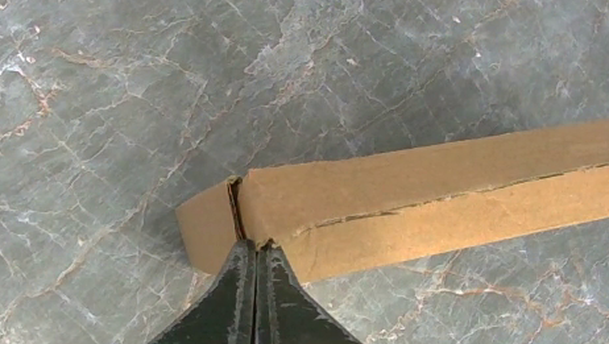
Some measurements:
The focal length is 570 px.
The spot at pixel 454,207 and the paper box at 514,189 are 0.8 inches apart.
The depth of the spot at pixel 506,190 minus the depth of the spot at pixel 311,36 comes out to -5.7 inches.
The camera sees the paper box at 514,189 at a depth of 6.6 inches.
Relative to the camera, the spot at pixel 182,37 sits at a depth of 11.3 inches.
